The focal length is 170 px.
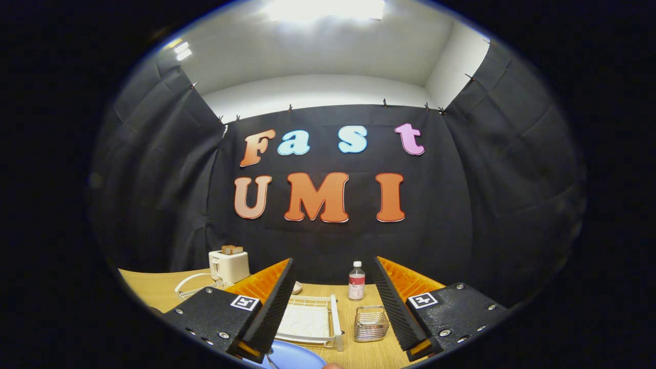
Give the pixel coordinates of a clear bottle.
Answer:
(356, 281)

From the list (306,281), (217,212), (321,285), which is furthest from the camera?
(217,212)

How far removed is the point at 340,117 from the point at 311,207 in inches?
28.83

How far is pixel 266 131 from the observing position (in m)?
1.10

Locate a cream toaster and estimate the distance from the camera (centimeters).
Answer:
(229, 265), 50.9 centimeters

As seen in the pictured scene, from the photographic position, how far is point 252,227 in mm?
893

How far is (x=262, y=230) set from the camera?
34.63 inches

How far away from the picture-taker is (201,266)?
0.72 m

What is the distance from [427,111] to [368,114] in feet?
1.61

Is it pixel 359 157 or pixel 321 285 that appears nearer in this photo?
pixel 321 285

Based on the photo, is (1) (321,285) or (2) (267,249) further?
(2) (267,249)

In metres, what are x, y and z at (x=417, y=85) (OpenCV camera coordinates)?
(1.052, -1.501, 1.474)

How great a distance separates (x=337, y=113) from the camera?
1.08 m

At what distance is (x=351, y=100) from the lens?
52.70 inches

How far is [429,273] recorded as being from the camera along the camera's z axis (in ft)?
2.26

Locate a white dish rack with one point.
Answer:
(312, 320)

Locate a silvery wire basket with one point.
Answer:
(371, 324)

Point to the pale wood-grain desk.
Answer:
(148, 289)

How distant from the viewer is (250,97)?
140.9cm

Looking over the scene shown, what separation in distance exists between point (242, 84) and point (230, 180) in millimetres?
1718

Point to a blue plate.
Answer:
(289, 357)

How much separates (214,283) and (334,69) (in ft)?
7.79

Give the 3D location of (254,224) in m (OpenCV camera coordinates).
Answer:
(-0.460, 0.225, 0.896)
